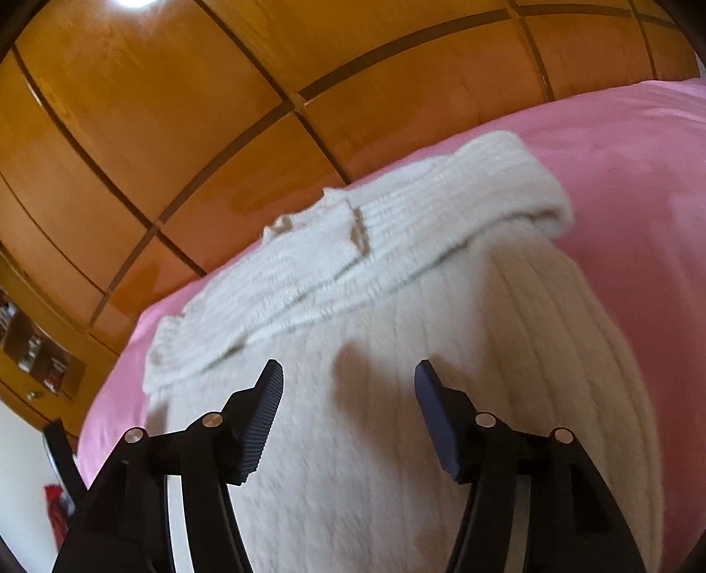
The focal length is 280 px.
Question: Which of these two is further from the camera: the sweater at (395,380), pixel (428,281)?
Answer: pixel (428,281)

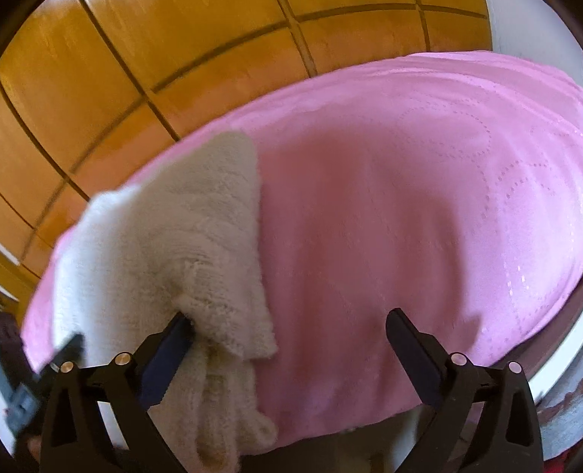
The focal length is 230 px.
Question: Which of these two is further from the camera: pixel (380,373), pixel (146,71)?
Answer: pixel (146,71)

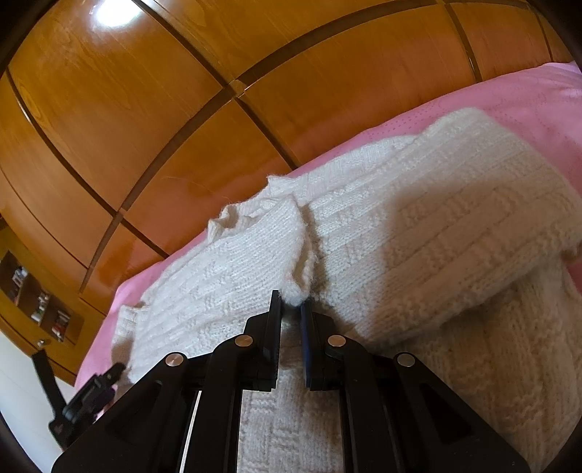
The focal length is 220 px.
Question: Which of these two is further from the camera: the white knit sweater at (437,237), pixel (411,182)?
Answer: pixel (411,182)

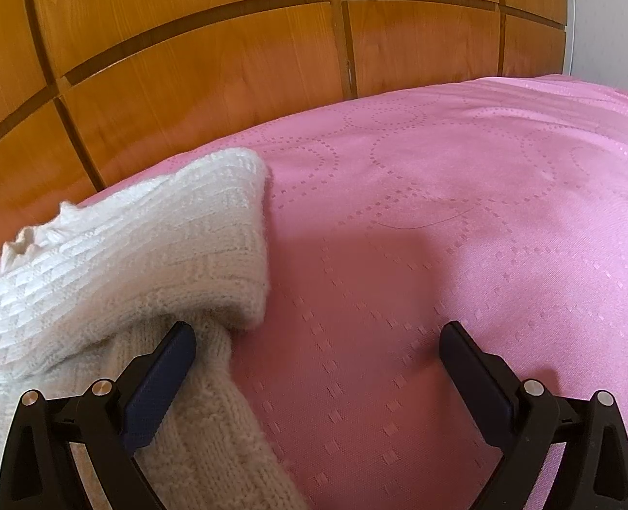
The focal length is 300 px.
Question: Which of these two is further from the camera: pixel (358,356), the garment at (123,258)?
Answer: the garment at (123,258)

